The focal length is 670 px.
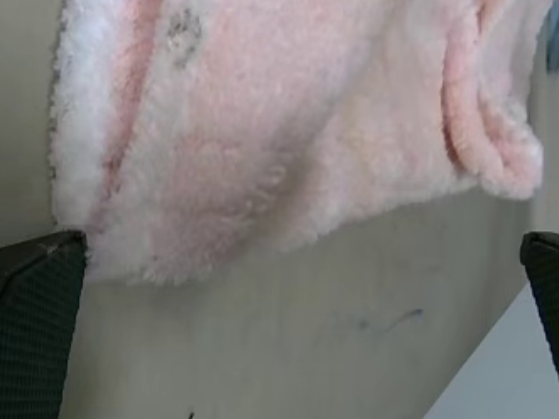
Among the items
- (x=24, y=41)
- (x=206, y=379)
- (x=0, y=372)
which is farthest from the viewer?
(x=206, y=379)

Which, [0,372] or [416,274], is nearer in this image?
[0,372]

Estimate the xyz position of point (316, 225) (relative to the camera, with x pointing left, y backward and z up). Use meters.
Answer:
(-0.009, -0.157, -0.004)

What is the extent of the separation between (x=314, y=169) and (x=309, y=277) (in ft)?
0.168

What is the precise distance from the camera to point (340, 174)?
0.162 metres

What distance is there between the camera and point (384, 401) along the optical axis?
260 millimetres

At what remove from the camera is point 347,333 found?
0.721 feet

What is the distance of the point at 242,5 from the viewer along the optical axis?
106 mm

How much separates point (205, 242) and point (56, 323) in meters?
0.043

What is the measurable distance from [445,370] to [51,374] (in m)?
0.290

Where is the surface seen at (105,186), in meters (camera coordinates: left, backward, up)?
(0.028, -0.106, 0.004)

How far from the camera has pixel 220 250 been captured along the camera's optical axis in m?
0.129

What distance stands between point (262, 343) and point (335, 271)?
44 mm

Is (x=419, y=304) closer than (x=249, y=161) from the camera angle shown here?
No

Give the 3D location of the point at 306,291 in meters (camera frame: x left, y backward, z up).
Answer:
(-0.007, -0.188, -0.023)

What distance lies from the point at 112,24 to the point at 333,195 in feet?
0.243

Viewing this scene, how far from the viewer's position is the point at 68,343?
0.290ft

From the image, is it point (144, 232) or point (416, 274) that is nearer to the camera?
point (144, 232)

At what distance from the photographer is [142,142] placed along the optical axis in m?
0.104

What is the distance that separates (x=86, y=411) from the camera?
113 millimetres

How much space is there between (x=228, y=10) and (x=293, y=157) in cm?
3.2

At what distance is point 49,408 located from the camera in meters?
0.082

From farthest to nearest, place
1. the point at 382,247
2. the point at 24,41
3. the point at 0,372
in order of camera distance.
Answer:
1. the point at 382,247
2. the point at 24,41
3. the point at 0,372
